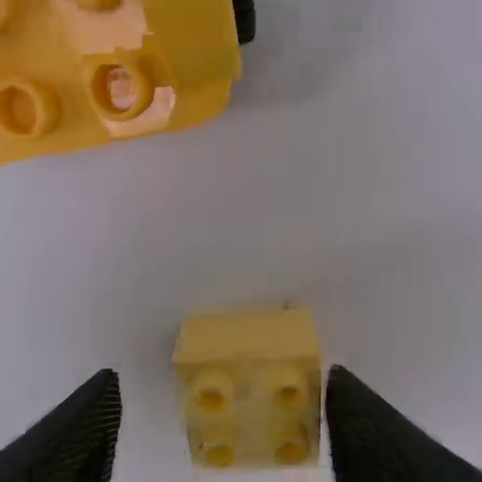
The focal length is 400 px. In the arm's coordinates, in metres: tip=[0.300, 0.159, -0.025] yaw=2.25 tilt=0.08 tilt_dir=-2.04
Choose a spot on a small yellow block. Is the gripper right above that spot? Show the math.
Small yellow block: at (249, 347)
Spot straight below the gripper: (222, 389)
Offset right in the picture ~ 0.006 m
Offset up in the picture ~ 0.016 m
Picture right, in the arm's axes = (cos(yaw), sin(yaw)) = (cos(2.25), sin(2.25)) = (-0.628, 0.778)
Picture up, in the arm's axes = (-sin(yaw), cos(yaw)) = (-0.778, -0.628)
Move = offset right * picture right + offset up * picture up = 0.006 * (-0.628, 0.778) + 0.016 * (-0.778, -0.628) = (-0.016, -0.005) m
Goal = tip + move = (0.300, 0.159) + (-0.016, -0.005) = (0.284, 0.154) m
Length of the move = sqrt((-0.016)**2 + (-0.005)**2) = 0.017 m
Lined up (within 0.02 m)? 0.017 < 0.02, so yes
